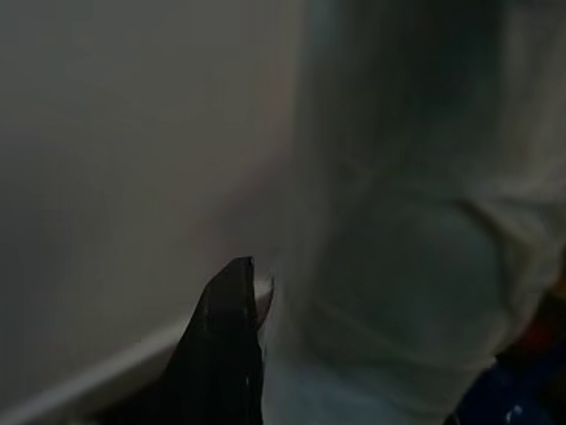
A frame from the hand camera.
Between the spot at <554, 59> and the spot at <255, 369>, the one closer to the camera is the spot at <554, 59>.
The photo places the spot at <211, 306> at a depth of 0.082 m.
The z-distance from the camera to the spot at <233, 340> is 0.077 m.
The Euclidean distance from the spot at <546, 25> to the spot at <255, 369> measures 0.048 m.
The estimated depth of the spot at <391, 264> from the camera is 0.057 m.
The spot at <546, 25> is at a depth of 0.048 m.
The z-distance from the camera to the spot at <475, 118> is 0.051 m.
